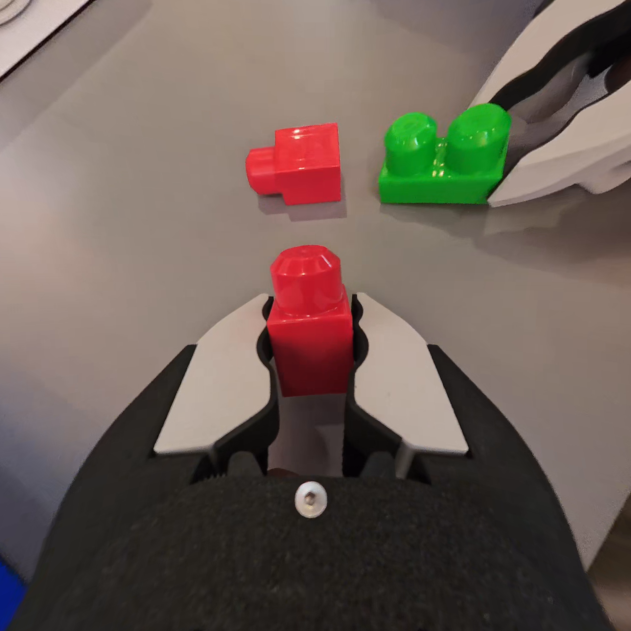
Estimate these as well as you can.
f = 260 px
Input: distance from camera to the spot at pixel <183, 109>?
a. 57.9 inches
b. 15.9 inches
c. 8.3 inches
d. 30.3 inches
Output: c. 8.3 inches
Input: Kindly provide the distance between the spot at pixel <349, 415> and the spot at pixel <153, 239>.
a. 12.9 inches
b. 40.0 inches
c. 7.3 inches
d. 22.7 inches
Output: c. 7.3 inches
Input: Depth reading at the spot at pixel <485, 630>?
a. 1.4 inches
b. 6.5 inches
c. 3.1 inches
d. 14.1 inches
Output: a. 1.4 inches
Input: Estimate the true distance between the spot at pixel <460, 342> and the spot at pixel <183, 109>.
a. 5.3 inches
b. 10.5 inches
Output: b. 10.5 inches
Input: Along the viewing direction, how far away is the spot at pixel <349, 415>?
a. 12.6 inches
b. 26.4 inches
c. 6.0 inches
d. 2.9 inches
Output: d. 2.9 inches
